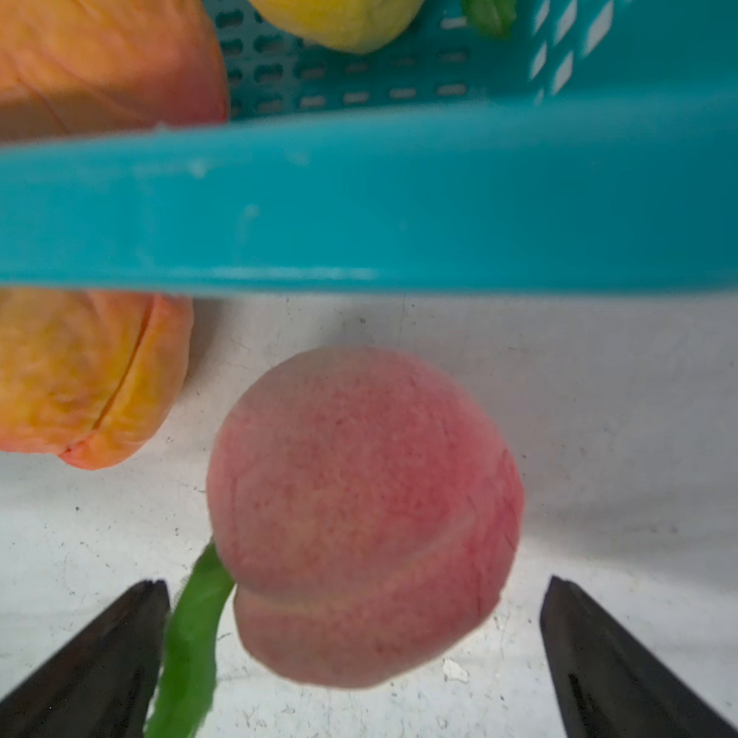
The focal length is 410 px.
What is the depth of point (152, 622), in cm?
8.8
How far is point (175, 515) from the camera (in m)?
0.162
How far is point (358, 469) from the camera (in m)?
0.078
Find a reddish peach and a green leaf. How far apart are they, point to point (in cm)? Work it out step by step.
Reddish peach: at (365, 485), depth ≈ 7.8 cm
Green leaf: at (188, 665), depth ≈ 8.7 cm
Gap across the image ≈ 5.3 cm
Depth gap = 8.7 - 7.8 = 0.9 cm
Straight-line distance = sqrt(gap across the image^2 + depth gap^2) = sqrt(5.3^2 + 0.9^2) = 5.4 cm
